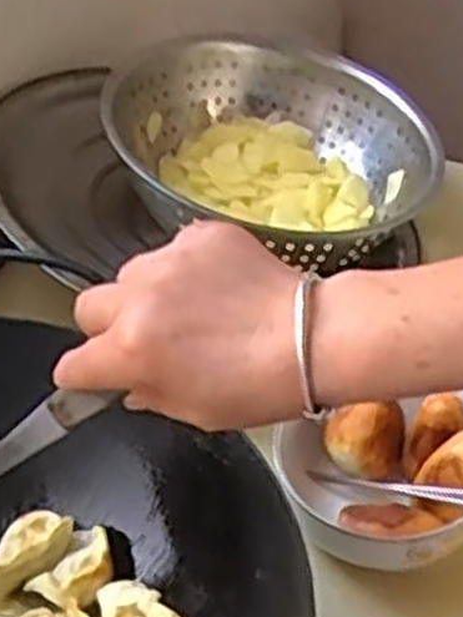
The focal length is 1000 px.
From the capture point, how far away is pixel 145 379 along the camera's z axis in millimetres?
434

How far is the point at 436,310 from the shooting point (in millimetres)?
402

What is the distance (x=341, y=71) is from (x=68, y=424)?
2.136ft

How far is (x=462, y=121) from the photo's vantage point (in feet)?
5.686

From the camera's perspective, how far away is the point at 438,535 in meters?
0.705

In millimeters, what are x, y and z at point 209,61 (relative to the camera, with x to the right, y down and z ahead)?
(-21, -247, 1054)

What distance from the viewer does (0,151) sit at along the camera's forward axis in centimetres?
89.2

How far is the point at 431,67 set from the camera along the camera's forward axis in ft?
5.562

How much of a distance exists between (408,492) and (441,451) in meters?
0.041

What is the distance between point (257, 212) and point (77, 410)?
51.0 centimetres

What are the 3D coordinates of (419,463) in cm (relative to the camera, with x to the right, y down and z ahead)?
(15.0, 12.3, 77.5)

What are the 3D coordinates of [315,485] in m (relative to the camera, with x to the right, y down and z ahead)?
(0.069, 0.146, 0.807)

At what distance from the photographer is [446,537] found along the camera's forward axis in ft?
2.321

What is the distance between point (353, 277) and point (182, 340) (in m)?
0.081

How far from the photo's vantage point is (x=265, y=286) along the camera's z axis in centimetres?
43.8

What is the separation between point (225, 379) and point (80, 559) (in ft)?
0.849

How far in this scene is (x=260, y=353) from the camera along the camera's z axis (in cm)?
42.4
